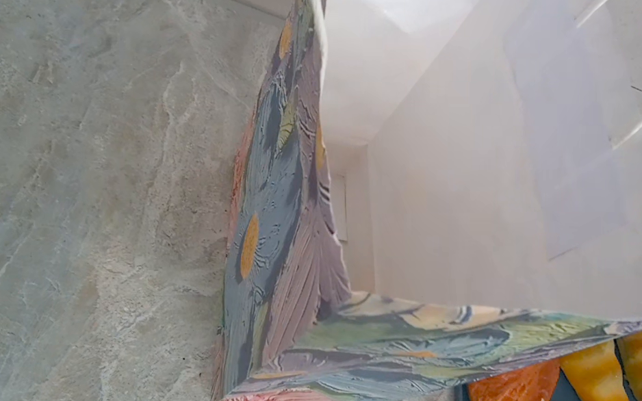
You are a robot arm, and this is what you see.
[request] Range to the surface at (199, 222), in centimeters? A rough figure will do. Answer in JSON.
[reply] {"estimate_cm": 39}
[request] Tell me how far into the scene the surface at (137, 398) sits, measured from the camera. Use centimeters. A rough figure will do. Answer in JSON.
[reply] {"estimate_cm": 32}
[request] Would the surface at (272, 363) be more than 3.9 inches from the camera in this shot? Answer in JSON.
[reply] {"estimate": true}
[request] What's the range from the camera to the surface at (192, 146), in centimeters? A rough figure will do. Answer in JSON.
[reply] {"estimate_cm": 42}
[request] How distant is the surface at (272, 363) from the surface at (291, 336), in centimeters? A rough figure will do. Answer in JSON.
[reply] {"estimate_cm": 4}
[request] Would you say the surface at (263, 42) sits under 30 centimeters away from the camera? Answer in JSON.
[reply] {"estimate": false}
